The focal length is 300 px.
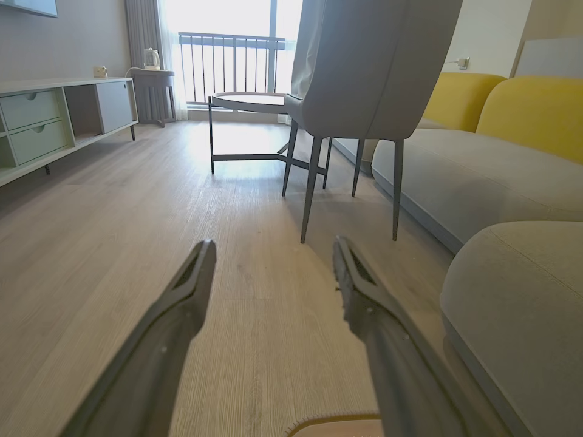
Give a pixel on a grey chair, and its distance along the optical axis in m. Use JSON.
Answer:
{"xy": [369, 67], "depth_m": 0.894}

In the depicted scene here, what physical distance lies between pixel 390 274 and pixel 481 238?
1.417ft

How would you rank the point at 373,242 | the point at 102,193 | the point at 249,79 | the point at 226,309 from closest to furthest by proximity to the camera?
the point at 226,309
the point at 373,242
the point at 102,193
the point at 249,79

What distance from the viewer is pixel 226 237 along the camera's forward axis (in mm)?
1202

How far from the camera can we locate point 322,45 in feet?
2.867

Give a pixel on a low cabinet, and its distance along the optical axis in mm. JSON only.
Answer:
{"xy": [16, 127], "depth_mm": 1303}

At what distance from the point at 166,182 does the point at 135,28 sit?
109.53 inches

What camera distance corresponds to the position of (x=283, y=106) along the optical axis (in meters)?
1.405

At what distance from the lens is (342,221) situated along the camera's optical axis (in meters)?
1.368

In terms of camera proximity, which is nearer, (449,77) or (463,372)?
(463,372)

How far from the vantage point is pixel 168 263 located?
1.027m

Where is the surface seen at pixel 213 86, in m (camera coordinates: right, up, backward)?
(-1.036, 1.755, -3.839)

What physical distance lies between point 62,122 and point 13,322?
1319 mm

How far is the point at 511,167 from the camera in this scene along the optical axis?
3.217 ft

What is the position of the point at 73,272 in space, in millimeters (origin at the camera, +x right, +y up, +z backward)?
(-722, -181, -954)

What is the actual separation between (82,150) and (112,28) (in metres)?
1.601

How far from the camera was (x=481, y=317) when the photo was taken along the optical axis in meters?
0.592

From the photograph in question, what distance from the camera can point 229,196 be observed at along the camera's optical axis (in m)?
1.578

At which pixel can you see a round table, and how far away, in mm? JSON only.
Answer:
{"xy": [244, 101], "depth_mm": 1544}

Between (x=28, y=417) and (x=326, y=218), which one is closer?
(x=28, y=417)
